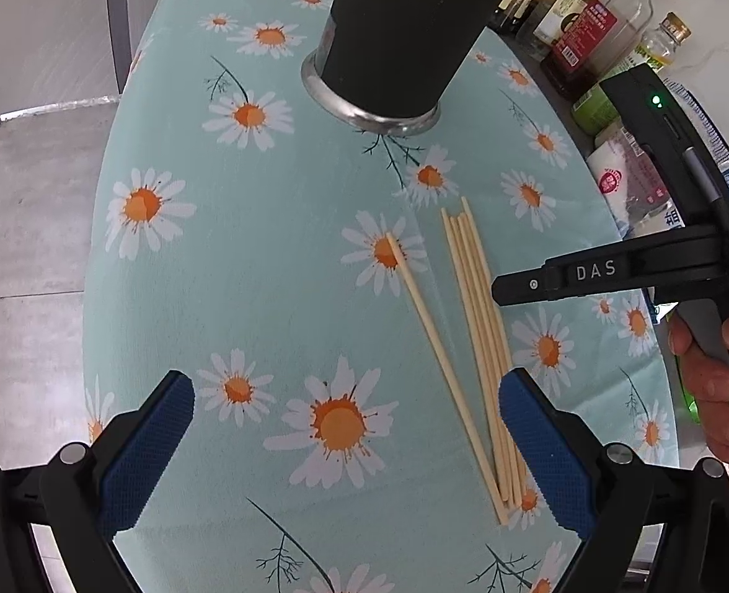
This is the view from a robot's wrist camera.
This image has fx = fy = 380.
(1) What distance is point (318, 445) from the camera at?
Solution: Relative to the camera, point (318, 445) sits at a depth of 7.0 in.
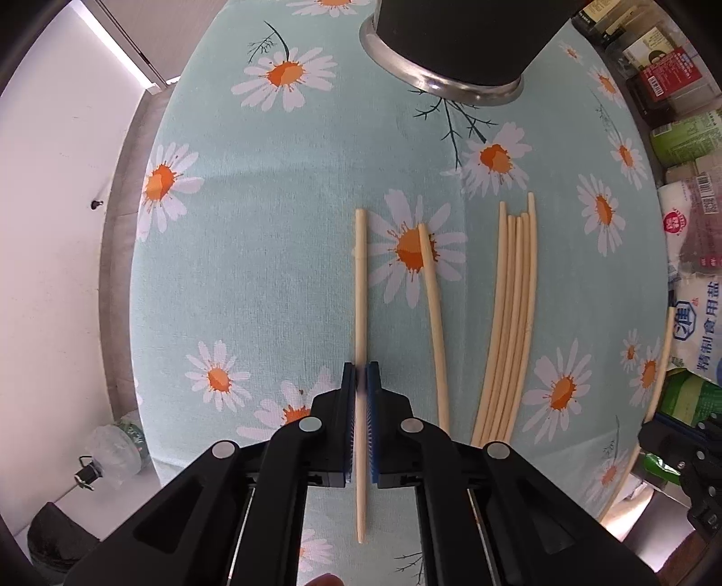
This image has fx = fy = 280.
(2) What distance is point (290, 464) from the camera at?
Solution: Relative to the camera, point (290, 464) sits at a depth of 2.4 in.
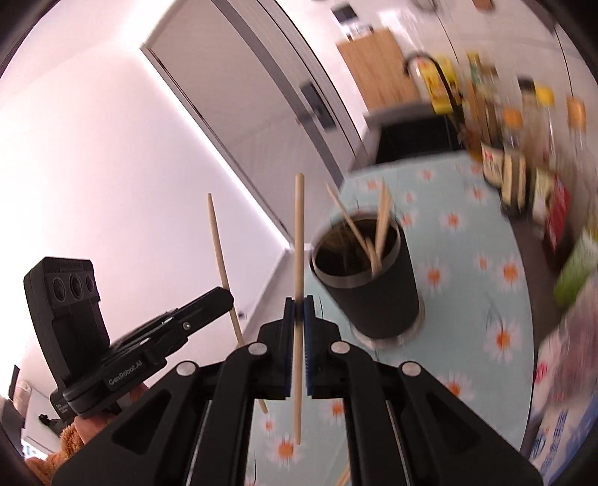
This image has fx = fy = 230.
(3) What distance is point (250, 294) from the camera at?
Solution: Relative to the camera, point (250, 294) sits at a depth of 67.0 in.
